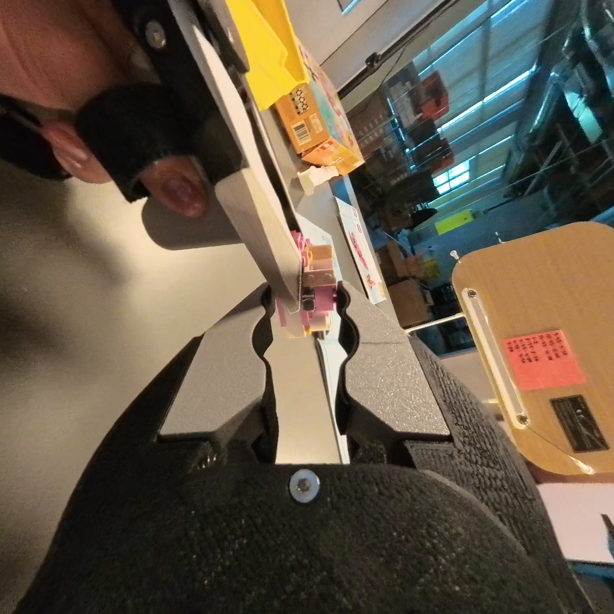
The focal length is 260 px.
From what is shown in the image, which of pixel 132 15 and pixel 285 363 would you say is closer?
pixel 132 15

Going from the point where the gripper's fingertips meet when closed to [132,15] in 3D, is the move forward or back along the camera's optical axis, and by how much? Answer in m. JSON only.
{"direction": "back", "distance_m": 0.086}

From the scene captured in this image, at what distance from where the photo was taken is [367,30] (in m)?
2.690

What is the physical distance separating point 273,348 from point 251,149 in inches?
6.94

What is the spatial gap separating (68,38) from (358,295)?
5.13 inches

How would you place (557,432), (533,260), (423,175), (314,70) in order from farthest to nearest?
(423,175)
(314,70)
(533,260)
(557,432)

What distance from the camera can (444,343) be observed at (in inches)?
157.88

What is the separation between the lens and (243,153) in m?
0.085

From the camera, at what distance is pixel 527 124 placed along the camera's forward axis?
441.1 cm

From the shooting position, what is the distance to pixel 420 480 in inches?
2.00

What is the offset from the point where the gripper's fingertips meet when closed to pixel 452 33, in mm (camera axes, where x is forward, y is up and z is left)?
(2986, 3325, -1768)

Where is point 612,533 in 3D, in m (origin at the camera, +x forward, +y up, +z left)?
(1.624, -1.431, -1.929)

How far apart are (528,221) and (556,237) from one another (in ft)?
18.302

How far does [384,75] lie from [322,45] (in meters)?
0.746

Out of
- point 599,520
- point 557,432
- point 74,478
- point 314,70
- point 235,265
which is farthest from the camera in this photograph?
point 599,520

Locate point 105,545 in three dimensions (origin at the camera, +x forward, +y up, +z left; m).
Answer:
(0.043, -0.040, 0.034)

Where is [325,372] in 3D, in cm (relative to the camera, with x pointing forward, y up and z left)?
(29.3, -7.4, -2.1)

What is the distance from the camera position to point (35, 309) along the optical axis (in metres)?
0.119

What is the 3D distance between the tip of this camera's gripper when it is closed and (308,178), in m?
0.266

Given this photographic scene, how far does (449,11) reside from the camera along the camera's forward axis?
2535mm

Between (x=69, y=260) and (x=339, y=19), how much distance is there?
12.582 feet

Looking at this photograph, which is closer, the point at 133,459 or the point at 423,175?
the point at 133,459

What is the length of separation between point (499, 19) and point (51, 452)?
5.301 m

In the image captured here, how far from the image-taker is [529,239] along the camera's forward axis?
426 mm

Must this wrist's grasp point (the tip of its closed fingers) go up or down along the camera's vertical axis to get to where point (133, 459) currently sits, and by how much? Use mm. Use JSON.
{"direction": "down", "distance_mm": 48}

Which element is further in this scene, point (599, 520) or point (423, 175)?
point (423, 175)

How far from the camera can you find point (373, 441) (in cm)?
6.7
